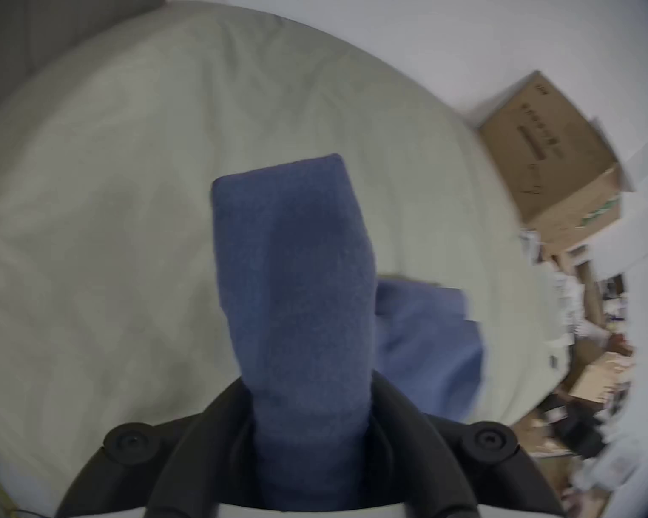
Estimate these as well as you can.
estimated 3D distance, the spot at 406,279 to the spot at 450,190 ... 27cm.
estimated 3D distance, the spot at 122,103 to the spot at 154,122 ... 8cm.
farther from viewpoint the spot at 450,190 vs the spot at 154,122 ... The spot at 450,190.
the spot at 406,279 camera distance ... 28cm.
